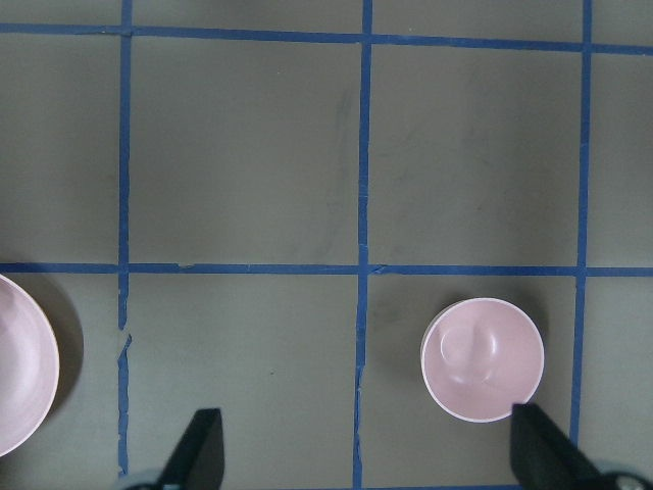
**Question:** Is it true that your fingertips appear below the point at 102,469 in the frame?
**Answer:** No.

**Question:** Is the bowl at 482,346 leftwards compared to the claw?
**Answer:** No

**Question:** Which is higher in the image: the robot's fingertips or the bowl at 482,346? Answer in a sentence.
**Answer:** In the image, the bowl at 482,346 appears higher than the robot's fingertips.

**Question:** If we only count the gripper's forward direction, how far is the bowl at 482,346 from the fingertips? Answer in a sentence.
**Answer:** Counting only the direction the gripper points, the bowl at 482,346 is ahead of the jaw tips by 33.3 cm.

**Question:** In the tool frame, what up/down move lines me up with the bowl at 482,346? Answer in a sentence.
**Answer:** In the end effector's frame, the vertical correction needed to align with the bowl at 482,346 is 8.2 cm down.

